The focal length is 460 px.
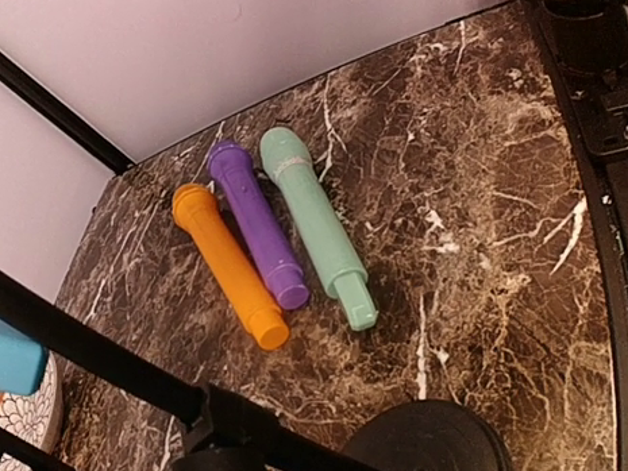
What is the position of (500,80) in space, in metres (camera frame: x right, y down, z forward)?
(0.162, -0.134, 0.365)

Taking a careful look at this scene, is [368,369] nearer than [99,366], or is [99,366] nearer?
[99,366]

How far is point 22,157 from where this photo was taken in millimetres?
667

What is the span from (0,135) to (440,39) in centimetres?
68.1

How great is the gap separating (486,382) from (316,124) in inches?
12.85

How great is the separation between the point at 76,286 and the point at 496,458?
0.61 meters

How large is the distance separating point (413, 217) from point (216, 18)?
1.346ft

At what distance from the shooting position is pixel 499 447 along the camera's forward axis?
196 millimetres

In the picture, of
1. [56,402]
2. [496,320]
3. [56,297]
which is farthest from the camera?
[56,297]

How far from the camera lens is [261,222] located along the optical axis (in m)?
0.39

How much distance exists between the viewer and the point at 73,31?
1.956 ft

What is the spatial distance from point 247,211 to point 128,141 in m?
0.50

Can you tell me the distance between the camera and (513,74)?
360mm

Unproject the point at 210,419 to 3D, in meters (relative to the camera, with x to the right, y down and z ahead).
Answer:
(-0.031, 0.056, 0.131)

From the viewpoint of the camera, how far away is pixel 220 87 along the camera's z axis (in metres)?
0.67

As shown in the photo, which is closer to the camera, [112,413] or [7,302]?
[7,302]

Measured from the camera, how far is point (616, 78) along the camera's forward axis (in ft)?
0.91

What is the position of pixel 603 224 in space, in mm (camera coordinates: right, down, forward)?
(180, -9, 250)

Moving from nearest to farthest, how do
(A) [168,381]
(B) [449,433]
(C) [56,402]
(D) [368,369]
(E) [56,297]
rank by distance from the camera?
(A) [168,381] < (B) [449,433] < (D) [368,369] < (C) [56,402] < (E) [56,297]

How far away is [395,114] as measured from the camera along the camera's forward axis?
0.42 m

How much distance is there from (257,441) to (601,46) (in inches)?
12.65

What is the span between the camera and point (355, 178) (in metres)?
0.40

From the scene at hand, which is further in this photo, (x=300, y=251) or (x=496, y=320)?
(x=300, y=251)
